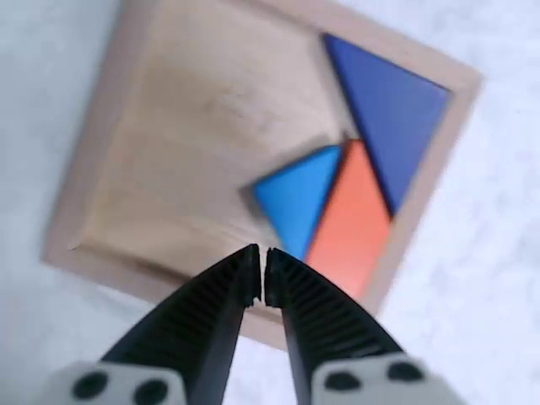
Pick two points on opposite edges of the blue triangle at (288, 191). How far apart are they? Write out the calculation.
Physical size ≈ 2.3 cm
Edge pixels: (260, 181), (323, 204)
Size in the image = √((323 - 260)² + (204 - 181)²) = 67 px
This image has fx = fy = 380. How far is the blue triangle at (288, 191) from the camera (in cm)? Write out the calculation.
Distance from the camera = focal length · physical size / size in the image = 380 · 2.3 / 67 = 13.0 cm
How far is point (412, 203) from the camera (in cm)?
13.8
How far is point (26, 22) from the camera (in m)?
0.12
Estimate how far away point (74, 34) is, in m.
0.12
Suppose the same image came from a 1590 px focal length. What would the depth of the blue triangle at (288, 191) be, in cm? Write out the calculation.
Distance from the camera = focal length · physical size / size in the image = 1590 · 2.3 / 67 = 54.6 cm
